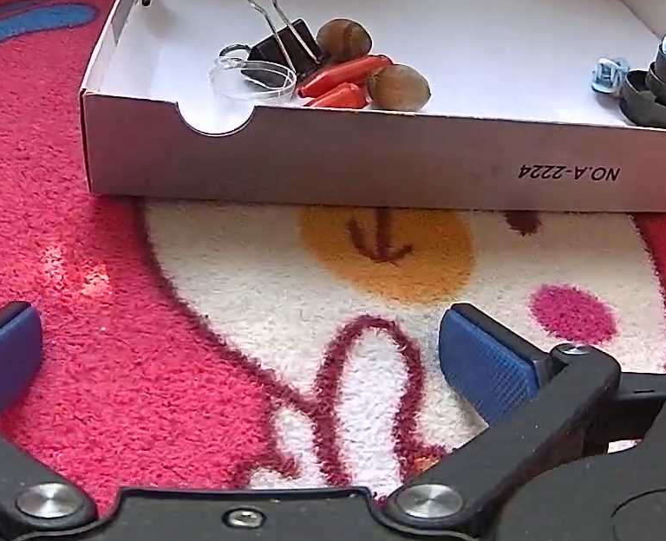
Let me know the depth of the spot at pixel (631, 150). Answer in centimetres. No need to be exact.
19
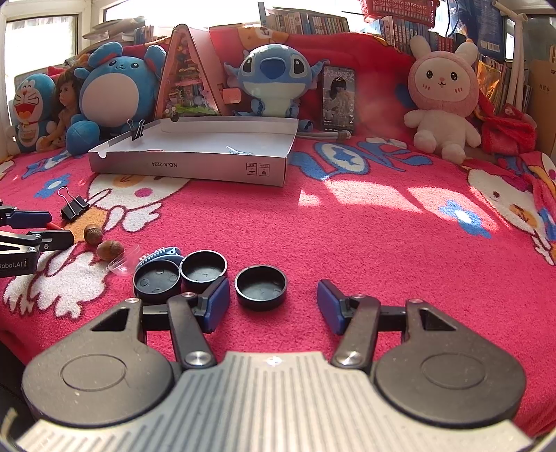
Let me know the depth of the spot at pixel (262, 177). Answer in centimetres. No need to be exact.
29
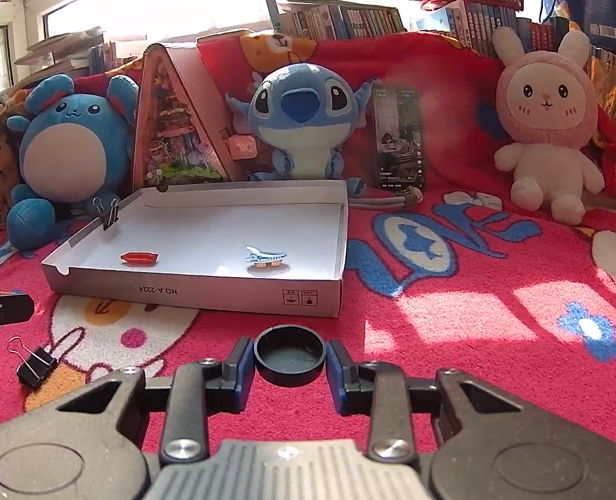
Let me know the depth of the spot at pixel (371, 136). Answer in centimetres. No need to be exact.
51
